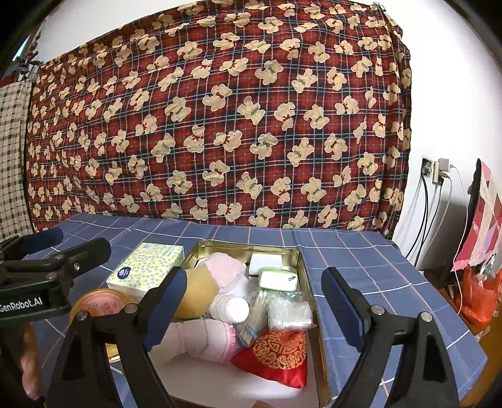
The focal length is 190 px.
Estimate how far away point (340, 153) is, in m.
0.49
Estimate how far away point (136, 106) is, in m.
0.41
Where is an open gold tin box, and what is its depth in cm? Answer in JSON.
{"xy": [309, 296], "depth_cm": 23.9}
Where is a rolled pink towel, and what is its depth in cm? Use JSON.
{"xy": [204, 342], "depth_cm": 16.4}
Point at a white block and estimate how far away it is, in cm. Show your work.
Pixel: (267, 260)
Edge pixels: (248, 266), (282, 257)
Size in pixels = sqrt((282 - 248)^2 + (266 - 257)^2) = 35 px
Physical size ≈ 6.4 cm
Depth = focal length * physical size / size in pixels = 190 * 6.4 / 35 = 34.7 cm
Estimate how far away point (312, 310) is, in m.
0.21
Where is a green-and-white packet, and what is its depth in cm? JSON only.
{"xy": [278, 278], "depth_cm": 24.5}
